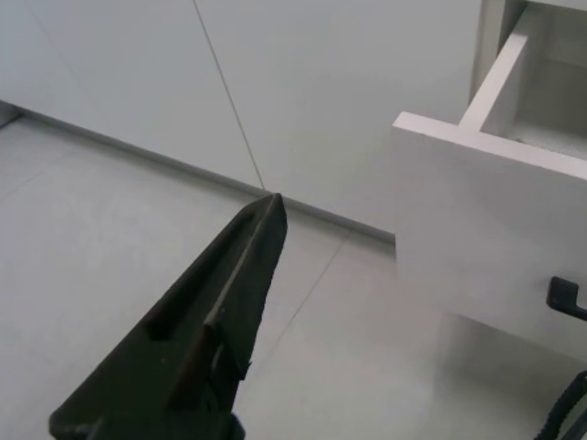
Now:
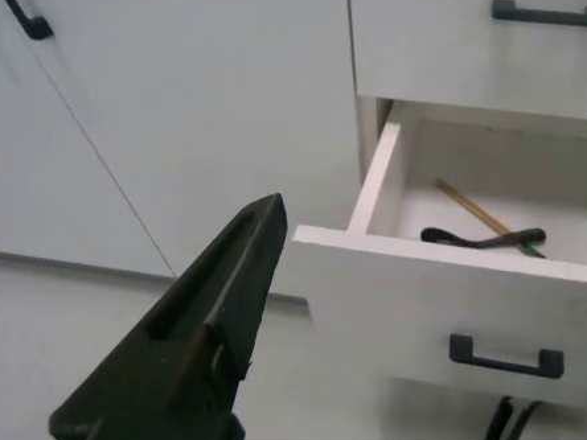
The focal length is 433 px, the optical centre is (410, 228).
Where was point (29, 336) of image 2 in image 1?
[132, 221]
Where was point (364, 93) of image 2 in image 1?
out of view
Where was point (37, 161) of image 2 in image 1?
[156, 48]
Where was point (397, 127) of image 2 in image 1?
[523, 40]
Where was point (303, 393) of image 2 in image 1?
[366, 325]
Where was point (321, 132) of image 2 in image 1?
[435, 39]
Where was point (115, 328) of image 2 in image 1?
[203, 229]
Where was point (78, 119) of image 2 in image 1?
[196, 3]
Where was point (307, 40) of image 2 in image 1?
out of view
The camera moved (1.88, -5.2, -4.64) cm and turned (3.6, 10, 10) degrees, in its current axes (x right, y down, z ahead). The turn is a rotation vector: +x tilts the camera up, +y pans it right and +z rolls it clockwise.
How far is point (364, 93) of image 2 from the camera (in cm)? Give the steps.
Same point in image 1: out of view, so can't triangulate
Depth by eye: about 45.3 cm
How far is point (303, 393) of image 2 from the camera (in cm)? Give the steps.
Same point in image 1: (366, 325)
Lens distortion: small
Corrected for the turn = (366, 325) rotated by (-3.6, -10, -10) degrees = (308, 371)
Shift in y = 371 - 393 = -22 px
Pixels from centre = 371 - 228 = 143 px
Depth = (focal length * move down - pixels from centre * move ahead) / shift = (433 * (-5.2) - 143 * (-4.64)) / (-22) = (-2251.6 - (-663.52)) / (-22) = -1588.08 / (-22) = 72.2 cm
